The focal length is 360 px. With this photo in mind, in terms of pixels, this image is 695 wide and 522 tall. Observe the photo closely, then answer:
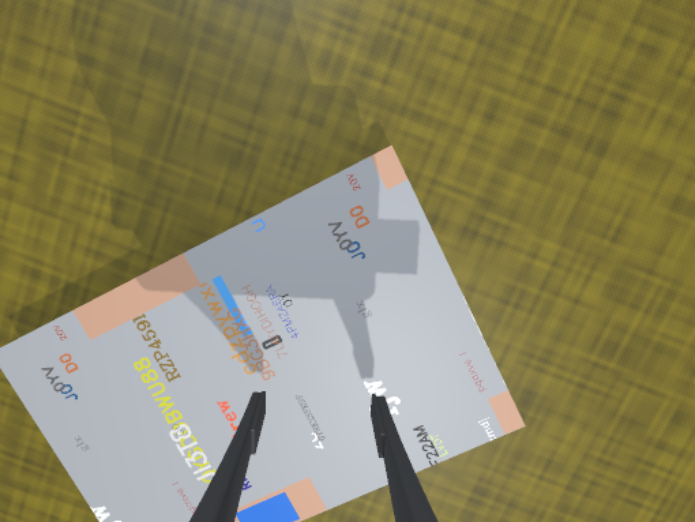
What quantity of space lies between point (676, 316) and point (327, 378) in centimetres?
19.1

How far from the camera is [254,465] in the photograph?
19.2cm

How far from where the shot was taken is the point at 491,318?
8.10 inches

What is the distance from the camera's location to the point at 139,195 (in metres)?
0.183

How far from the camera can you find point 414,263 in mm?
175

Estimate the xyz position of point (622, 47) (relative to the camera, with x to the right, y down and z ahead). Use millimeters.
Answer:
(133, -106, 181)

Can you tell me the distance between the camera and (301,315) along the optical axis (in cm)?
17.7

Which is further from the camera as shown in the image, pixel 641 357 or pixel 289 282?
pixel 641 357

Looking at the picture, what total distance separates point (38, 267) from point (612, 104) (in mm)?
317

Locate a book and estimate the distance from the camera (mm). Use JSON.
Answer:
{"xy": [278, 327], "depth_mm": 178}

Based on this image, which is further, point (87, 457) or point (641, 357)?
point (641, 357)

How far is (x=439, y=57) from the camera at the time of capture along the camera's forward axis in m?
0.178

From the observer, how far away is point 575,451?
8.81 inches

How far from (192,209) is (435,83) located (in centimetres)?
14.2

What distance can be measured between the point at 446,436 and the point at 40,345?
0.699 ft

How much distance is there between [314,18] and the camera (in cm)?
17.1

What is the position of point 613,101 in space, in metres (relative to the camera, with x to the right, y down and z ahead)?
(0.132, -0.081, 0.186)
